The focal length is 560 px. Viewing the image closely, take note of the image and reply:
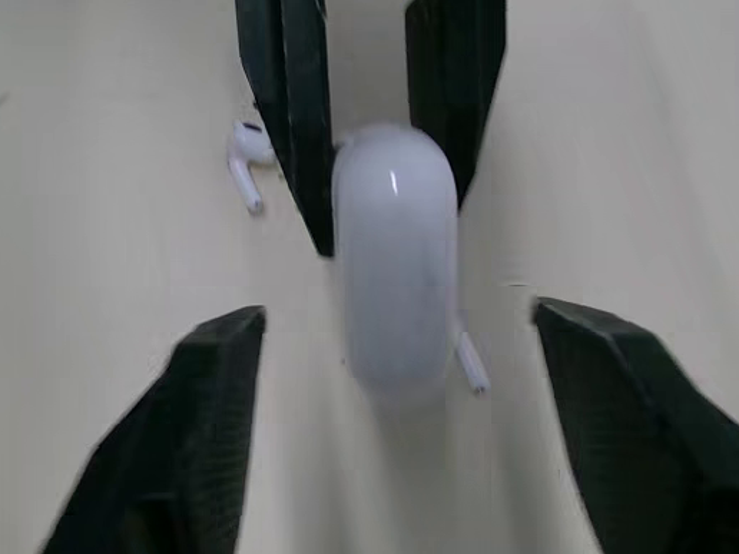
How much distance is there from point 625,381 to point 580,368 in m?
0.013

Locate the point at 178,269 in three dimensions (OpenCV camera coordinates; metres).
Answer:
(-0.063, -0.002, 0.182)

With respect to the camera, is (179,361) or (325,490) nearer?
(179,361)

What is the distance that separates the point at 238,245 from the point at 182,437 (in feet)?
0.414

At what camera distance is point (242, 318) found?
90mm

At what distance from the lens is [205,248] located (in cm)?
18.5

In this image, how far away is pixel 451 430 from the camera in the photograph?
0.181 meters

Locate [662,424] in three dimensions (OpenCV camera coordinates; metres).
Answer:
(0.034, 0.017, 0.065)

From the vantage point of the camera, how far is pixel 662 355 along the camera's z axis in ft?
0.242

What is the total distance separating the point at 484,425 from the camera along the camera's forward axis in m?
0.182

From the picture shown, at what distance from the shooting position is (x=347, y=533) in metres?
0.171

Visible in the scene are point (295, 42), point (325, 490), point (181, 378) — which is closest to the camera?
point (181, 378)

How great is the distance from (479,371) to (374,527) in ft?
0.193

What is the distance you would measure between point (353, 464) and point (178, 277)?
8.2 centimetres

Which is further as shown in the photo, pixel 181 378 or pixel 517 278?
pixel 517 278

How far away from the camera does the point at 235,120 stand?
0.638 feet

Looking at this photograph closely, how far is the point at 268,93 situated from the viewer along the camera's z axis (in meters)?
0.105

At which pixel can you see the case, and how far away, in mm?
(394, 256), 91 mm
